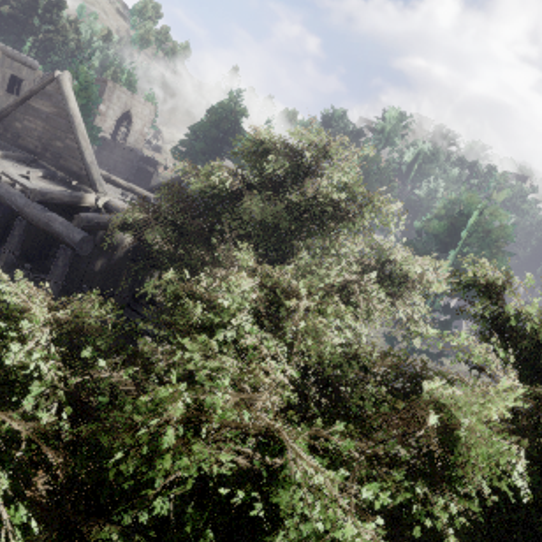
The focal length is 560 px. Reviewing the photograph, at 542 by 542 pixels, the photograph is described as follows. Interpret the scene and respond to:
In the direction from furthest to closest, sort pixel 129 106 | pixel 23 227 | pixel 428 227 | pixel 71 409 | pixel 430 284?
1. pixel 129 106
2. pixel 428 227
3. pixel 23 227
4. pixel 430 284
5. pixel 71 409

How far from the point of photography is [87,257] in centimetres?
1742

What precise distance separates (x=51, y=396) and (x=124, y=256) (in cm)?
1399

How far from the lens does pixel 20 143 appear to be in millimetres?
20776

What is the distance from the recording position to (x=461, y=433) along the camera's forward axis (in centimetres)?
391

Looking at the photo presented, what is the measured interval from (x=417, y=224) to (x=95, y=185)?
24.8 meters

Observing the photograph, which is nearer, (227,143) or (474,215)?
(474,215)

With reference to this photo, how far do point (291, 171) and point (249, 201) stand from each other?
5.91 ft

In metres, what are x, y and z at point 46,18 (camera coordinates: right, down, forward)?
(-30.63, -33.72, 77.67)

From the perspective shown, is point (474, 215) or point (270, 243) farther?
point (474, 215)

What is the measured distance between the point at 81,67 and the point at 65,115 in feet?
56.8

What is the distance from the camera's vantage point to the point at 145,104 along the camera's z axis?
5294 centimetres

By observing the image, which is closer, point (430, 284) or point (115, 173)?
point (430, 284)

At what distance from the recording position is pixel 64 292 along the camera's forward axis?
56.0 feet

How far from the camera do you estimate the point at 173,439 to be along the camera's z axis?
2.78 m

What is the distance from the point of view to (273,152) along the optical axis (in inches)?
503

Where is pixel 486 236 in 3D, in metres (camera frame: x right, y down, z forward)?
(10.10, -1.45, 28.39)

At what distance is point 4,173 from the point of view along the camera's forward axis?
17026 mm

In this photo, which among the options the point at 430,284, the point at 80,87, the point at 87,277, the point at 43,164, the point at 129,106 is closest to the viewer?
the point at 430,284

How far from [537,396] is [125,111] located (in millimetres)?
55935

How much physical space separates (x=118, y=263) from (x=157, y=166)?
3343cm

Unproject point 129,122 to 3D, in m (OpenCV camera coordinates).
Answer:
(-13.22, -13.42, 52.50)

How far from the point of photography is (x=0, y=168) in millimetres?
17171
